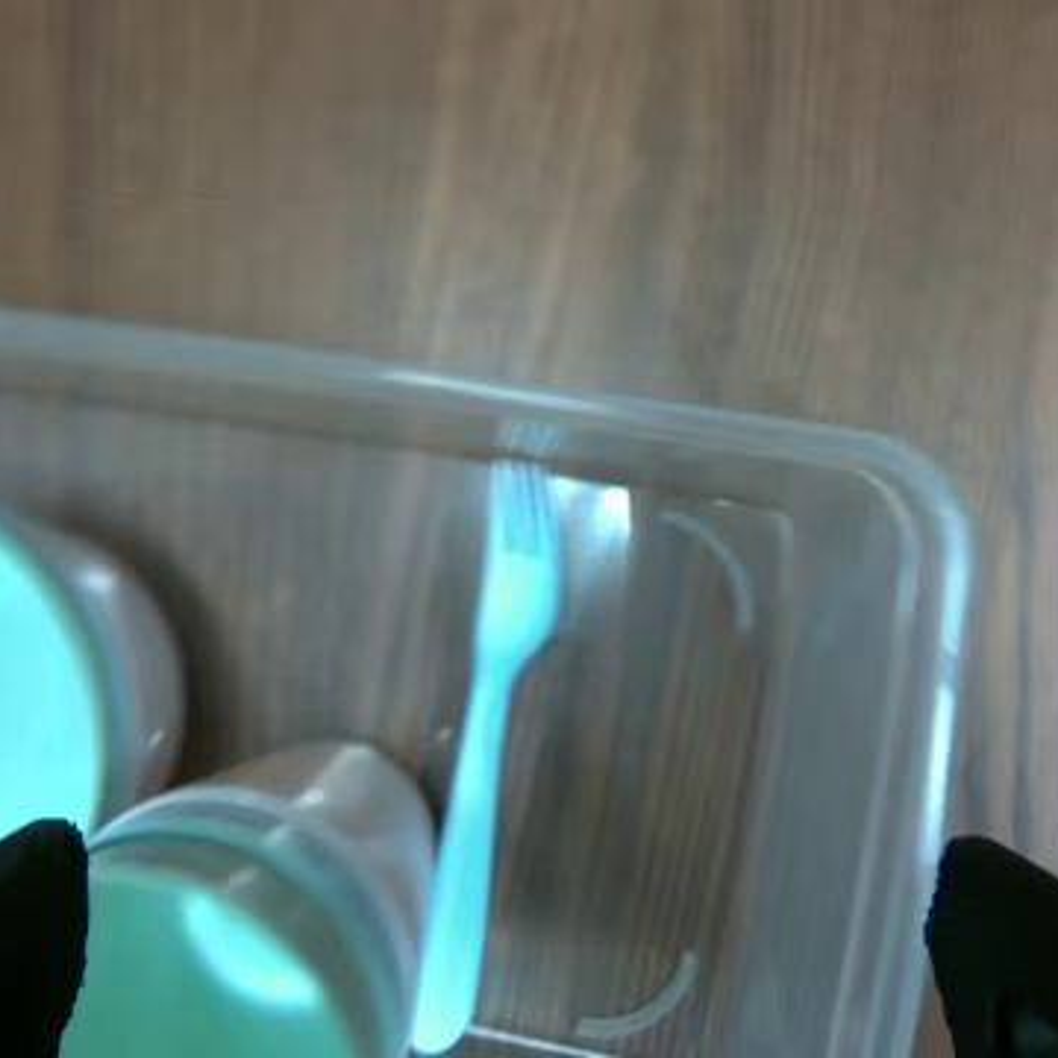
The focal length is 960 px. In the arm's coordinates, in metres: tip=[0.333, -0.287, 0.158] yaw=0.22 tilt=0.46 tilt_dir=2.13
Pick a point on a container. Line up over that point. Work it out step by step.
Container: at (730, 745)
Going straight down, the gripper lands at: (609, 644)
Gap right in the picture ≈ 0.032 m
Gap up in the picture ≈ -0.026 m
Picture right, in the arm's axes = (cos(yaw), sin(yaw)) = (cos(0.22), sin(0.22)) = (0.976, 0.218)
Picture up, in the arm's axes = (-sin(yaw), cos(yaw)) = (-0.218, 0.976)
Move = gap right · picture right + gap up · picture up = 0.032 · (0.976, 0.218) + (-0.026) · (-0.218, 0.976) = (0.037, -0.018) m
Goal = tip + move = (0.333, -0.287) + (0.037, -0.018) = (0.370, -0.305) m
Distance to move = √(0.037² + (-0.018)²) = 0.041 m
Already lined up (within 0.02 m)? 0.041 ≥ 0.02, so no
